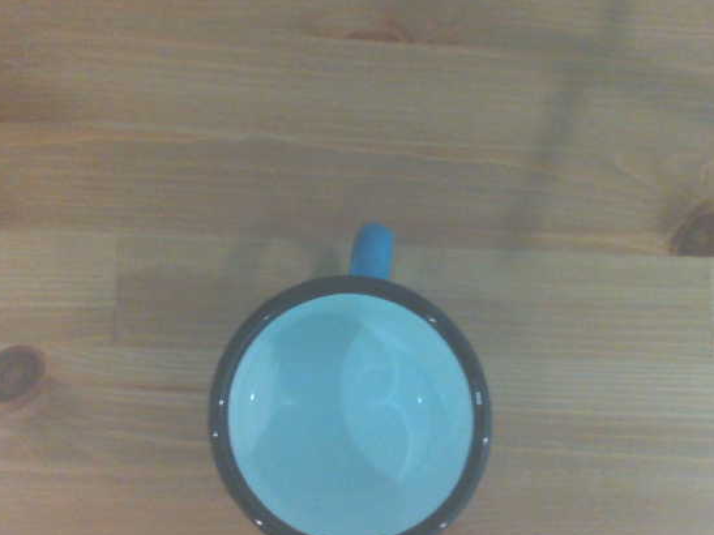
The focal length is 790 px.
Q1. depth of pixel x=3, y=67
In inches, please. Digits only.
A1. 13.3

Q2. Report the depth value at pixel x=187, y=22. In inches, please. Digits only.
A2. 13.7

Q3. camera to pixel x=535, y=157 distance pls
In inches, please. Digits only.
A3. 13.9

Q4. Estimate the camera's range to pixel x=65, y=423. In inches, please. Digits only.
A4. 12.5

Q5. Measure how far pixel x=187, y=22 and pixel x=3, y=67 are from each other. In inches, please. Digits only.
A5. 3.1

Q6. dist pixel x=65, y=423 to pixel x=535, y=157? In inches, please. Digits only.
A6. 9.0

Q7. How much distance separates the camera from pixel x=507, y=106? In inches, please. Digits only.
A7. 14.0

